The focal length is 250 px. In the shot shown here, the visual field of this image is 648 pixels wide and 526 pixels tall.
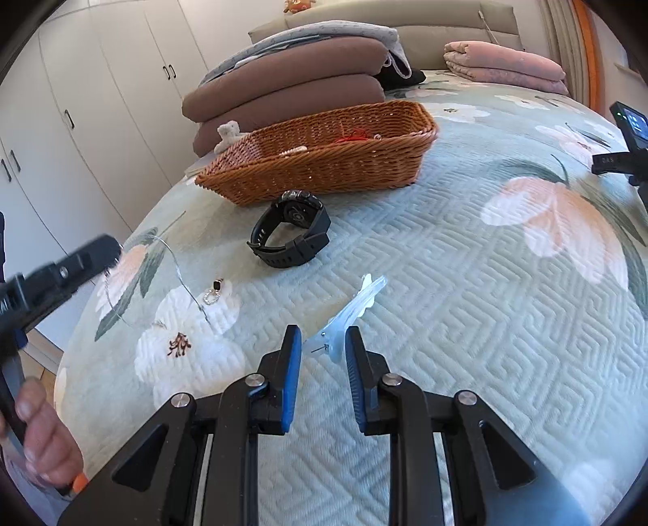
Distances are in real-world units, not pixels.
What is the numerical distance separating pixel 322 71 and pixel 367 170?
0.52 m

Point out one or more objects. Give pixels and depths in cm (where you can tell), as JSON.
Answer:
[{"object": "small pendant earring", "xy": [213, 293], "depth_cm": 21.8}, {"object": "pale blue hair clip", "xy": [352, 307], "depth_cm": 13.7}, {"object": "black watch", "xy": [290, 234]}]

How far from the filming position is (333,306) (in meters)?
0.17

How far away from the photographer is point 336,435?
4.43 inches

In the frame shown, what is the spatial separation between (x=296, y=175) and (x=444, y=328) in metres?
0.20

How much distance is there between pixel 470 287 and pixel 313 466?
14.8cm

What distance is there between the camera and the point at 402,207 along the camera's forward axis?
0.735ft

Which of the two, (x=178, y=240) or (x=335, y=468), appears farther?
(x=178, y=240)

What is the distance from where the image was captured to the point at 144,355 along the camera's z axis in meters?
0.19

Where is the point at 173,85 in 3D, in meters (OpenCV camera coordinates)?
(-1.038, -1.269, 1.128)

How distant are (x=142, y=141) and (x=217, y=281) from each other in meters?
1.44

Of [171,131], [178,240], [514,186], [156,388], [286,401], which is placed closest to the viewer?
[286,401]

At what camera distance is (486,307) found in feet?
0.44

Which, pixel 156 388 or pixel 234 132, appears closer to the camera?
pixel 156 388

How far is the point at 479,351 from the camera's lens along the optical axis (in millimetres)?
118

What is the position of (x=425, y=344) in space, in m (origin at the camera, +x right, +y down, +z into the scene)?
(0.060, 0.044, 0.133)

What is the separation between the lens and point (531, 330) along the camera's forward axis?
4.41 inches

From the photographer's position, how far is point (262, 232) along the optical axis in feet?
0.74
